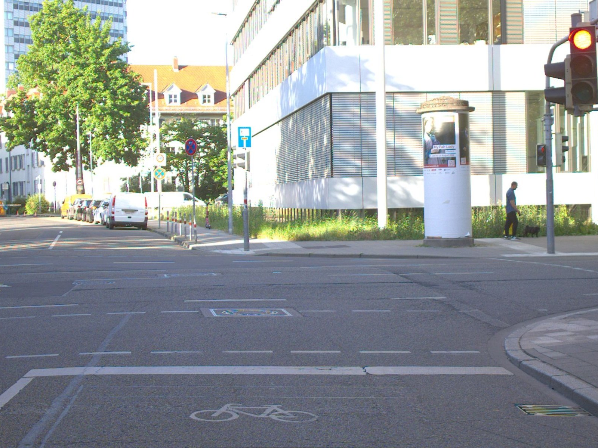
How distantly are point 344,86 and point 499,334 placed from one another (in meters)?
32.9

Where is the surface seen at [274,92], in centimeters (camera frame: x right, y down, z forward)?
(-135, -736, 7173)

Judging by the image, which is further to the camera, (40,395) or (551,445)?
(40,395)

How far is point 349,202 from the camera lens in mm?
46965

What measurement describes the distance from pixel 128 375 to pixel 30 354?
206cm

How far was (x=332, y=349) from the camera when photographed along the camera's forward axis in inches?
518

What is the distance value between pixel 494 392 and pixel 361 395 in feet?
3.74

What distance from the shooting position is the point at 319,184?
5299 centimetres

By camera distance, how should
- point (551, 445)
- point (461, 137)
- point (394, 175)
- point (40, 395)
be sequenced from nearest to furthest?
1. point (551, 445)
2. point (40, 395)
3. point (461, 137)
4. point (394, 175)

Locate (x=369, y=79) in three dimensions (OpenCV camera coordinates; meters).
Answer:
(2.58, -5.28, 46.96)

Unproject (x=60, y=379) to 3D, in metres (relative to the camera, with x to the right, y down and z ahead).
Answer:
(-2.05, 1.33, 11.00)

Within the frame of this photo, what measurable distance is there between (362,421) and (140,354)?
3.99 m

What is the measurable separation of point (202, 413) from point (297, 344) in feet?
14.0

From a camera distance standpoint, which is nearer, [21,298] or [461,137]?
[21,298]

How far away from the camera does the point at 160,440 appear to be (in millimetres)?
8214

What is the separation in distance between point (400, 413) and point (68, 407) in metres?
2.45

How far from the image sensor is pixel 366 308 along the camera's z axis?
17.3 metres

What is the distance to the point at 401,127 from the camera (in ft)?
155

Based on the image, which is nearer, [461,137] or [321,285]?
[321,285]

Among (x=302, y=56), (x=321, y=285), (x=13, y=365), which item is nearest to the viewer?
(x=13, y=365)

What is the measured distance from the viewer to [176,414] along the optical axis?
913 cm

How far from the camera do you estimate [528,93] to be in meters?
47.8

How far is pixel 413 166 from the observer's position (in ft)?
155
